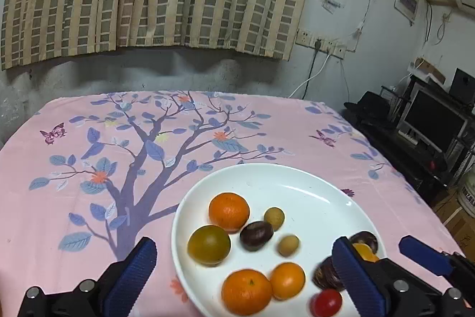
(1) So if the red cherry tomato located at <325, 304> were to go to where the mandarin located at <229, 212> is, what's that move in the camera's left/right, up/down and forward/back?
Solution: left by 91 millimeters, up by 82 millimeters, forward by 58 millimeters
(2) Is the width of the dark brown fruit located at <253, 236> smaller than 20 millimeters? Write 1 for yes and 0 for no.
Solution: 0
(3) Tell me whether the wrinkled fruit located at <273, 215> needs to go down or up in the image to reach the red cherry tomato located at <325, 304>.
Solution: down
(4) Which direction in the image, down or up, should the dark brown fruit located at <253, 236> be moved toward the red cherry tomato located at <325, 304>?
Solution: down
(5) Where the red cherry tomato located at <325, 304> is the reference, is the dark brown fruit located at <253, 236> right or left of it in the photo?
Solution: left
